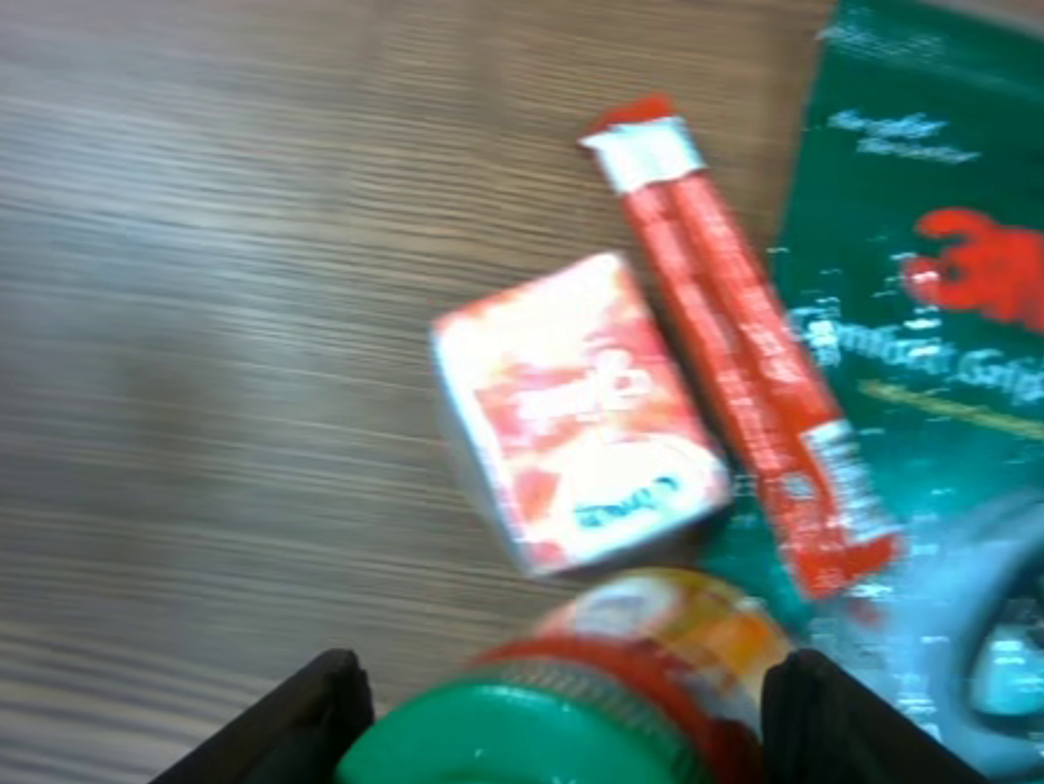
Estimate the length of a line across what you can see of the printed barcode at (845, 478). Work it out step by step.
Real size ≈ 3.2 cm
Opposite edges: (822, 424), (871, 538)
Apparent size = √((871 - 822)² + (538 - 424)²) = 124 px
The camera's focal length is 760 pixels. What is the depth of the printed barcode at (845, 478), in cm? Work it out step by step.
Distance from the camera = focal length · real size / apparent size = 760 · 3.2 / 124 = 19.6 cm
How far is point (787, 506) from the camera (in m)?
0.195
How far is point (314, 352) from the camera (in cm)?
22.8
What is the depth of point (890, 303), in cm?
21.5
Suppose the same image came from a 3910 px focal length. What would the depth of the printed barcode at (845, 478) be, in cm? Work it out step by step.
Distance from the camera = focal length · real size / apparent size = 3910 · 3.2 / 124 = 100.9 cm
